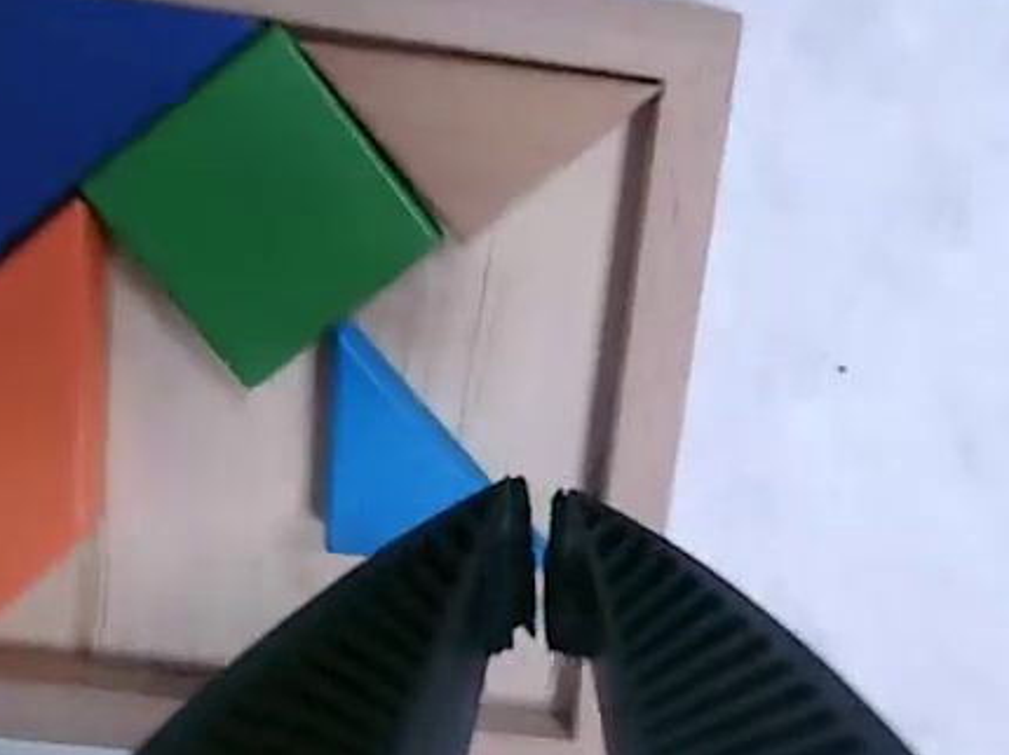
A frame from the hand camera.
**Can you measure the brown triangle at (482, 132) to the light blue triangle at (388, 449)?
[A] 3 cm
[B] 5 cm**
[B] 5 cm

**How far off is the dark blue triangle at (12, 94) from the orange parallelogram at (3, 439)?
[A] 5 cm
[B] 2 cm
[C] 1 cm
[D] 10 cm**
[A] 5 cm

**What's the z-distance of the light blue triangle at (388, 449) from the camera?
[A] 16 cm
[B] 8 cm**
[A] 16 cm

**What's the distance from my viewpoint to the wooden tray at (693, 273)?
[A] 10 cm
[B] 15 cm**
[B] 15 cm

**The green square at (261, 202) less wide than 2 cm?
[A] No
[B] Yes**
[A] No

